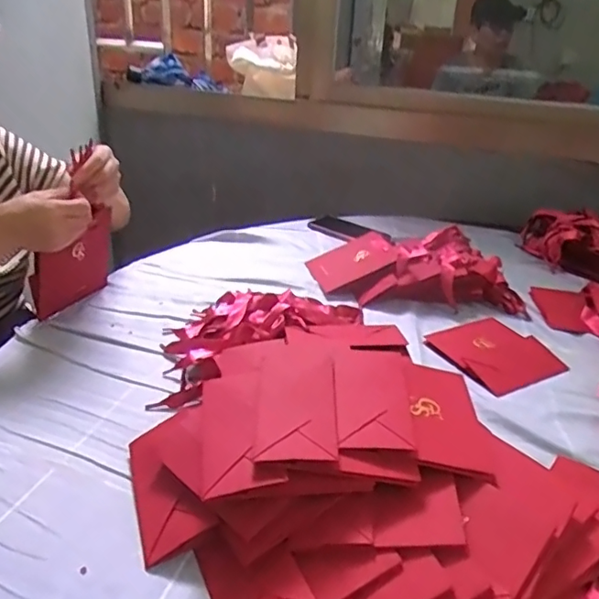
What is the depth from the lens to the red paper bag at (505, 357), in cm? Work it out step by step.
Edge pixels: (425, 337), (568, 369)
True size parallel to the image plane ≈ 20.3 cm
Apparent size = √((568 − 425)² + (369 − 337)²) = 147 px
Focal length ≈ 560 px
Distance from the camera = focal length × true size / apparent size = 560 × 20.3 / 147 = 77.3 cm
